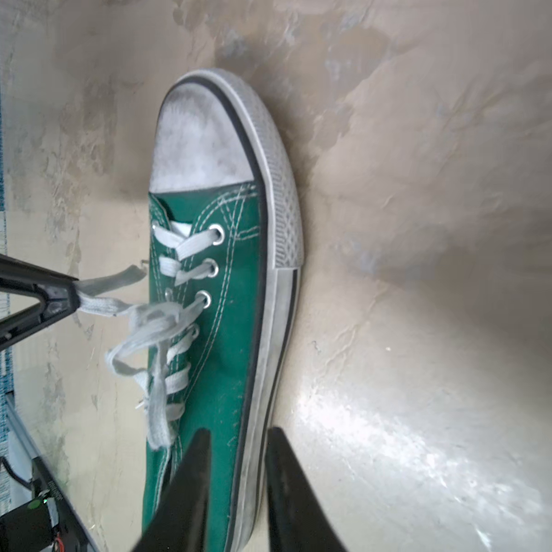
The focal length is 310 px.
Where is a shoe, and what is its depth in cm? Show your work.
Pixel: (214, 324)
Opposite edges: (78, 285), (291, 324)
Apparent size = sqrt((291 - 78)^2 + (324 - 285)^2) = 217 px
Physical size ≈ 10.8 cm
Distance from the camera = focal length * physical size / apparent size = 310 * 10.8 / 217 = 15.4 cm
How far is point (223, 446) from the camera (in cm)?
16.0
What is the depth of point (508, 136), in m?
0.102
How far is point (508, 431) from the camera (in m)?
0.107
